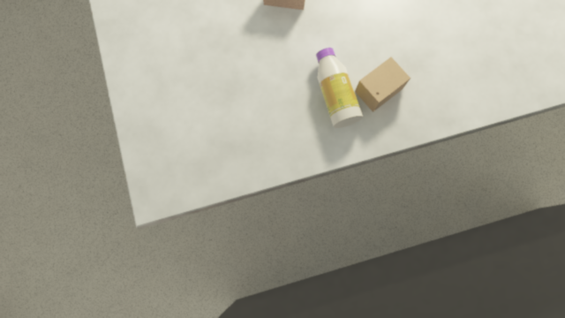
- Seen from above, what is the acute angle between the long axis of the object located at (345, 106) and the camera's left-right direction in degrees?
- 74°.
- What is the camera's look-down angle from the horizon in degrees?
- 77°.
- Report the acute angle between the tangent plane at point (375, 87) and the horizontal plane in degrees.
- 1°.
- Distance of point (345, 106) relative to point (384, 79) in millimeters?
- 75 mm.
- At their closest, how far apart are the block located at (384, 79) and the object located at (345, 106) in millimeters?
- 8 mm.
